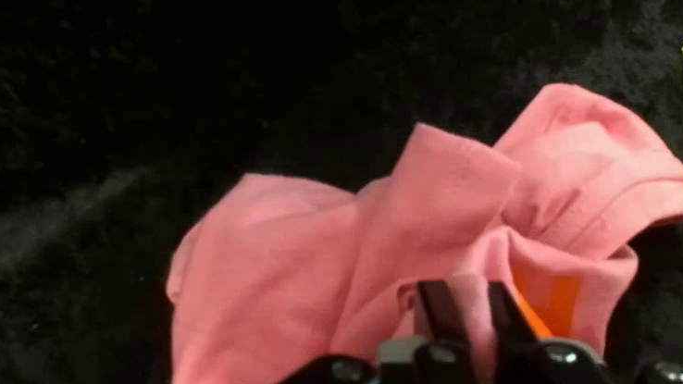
Check whether the point at (x=345, y=347) lies at a greater depth than the point at (x=568, y=53). (Y/N) -> N.
What's the depth to the point at (x=348, y=184) (meters)? Digits only. -> 0.26
What is the true 3D distance from the point at (x=314, y=379) to the point at (x=348, y=184) (meters)? Digits only. -> 0.15
Along the viewing direction, how far away is the point at (x=314, y=379) (meters)? Digits only. -> 0.12
Depth comparison between the point at (x=409, y=344) and the point at (x=280, y=169): which is farther? -> point at (x=280, y=169)
how far away is the point at (x=335, y=162) from the camera in this shot
I need it in meters. Digits only. -> 0.26
